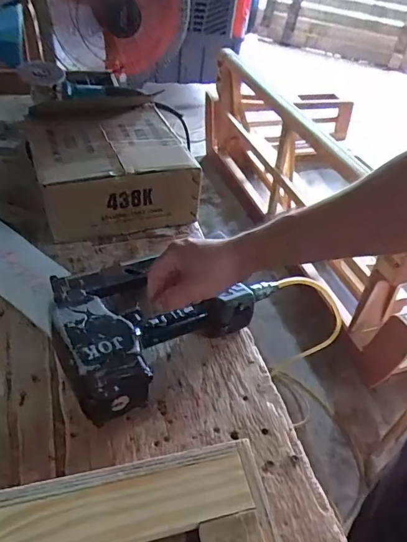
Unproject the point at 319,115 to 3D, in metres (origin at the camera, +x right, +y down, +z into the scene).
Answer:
(0.692, -0.930, 2.557)

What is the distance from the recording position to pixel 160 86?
8.521 ft

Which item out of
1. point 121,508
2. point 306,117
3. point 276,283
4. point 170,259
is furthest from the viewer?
point 306,117

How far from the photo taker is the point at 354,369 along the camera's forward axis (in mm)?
1386

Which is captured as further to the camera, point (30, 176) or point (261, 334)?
point (261, 334)

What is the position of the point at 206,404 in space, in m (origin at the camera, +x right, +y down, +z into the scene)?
(0.003, 0.153, 0.490)

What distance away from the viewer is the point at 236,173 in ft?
7.267

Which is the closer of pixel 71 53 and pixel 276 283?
pixel 276 283

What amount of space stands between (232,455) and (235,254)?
0.176m

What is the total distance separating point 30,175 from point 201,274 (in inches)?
20.06

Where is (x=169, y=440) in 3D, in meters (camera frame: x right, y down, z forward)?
(-0.036, 0.180, 0.454)

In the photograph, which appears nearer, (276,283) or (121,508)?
(121,508)

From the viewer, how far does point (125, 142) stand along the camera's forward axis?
27.23 inches

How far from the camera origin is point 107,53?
1496mm

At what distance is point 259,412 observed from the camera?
49.0 centimetres

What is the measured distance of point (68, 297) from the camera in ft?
1.716

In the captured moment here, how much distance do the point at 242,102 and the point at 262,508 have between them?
7.297 feet

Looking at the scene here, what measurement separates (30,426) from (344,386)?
1.154m

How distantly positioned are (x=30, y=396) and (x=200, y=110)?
254.6 cm

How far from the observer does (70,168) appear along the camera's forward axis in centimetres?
61.5

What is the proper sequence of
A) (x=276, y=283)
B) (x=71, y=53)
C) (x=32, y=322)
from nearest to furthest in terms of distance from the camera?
(x=32, y=322) < (x=276, y=283) < (x=71, y=53)

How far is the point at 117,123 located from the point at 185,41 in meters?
1.913

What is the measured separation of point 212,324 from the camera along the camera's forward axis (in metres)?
0.536
